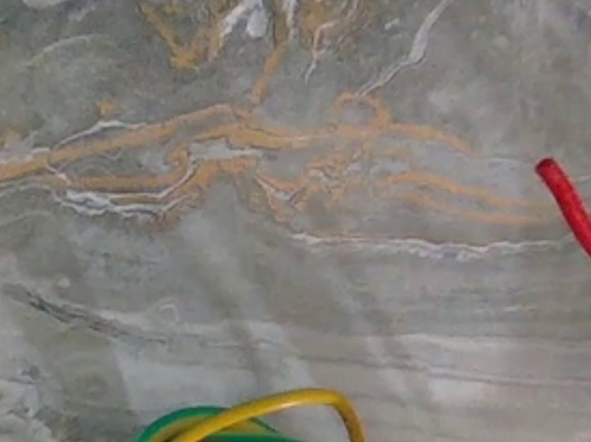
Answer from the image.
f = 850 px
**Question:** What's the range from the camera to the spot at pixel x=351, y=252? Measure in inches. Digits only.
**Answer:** 5.6

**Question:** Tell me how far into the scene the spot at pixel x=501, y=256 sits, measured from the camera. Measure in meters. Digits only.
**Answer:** 0.147

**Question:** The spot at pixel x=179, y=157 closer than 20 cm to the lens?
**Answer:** yes

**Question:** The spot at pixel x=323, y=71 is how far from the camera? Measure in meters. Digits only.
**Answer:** 0.141

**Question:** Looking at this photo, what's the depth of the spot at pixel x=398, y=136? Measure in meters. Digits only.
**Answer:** 0.144

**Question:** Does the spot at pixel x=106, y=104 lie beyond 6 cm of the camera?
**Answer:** yes

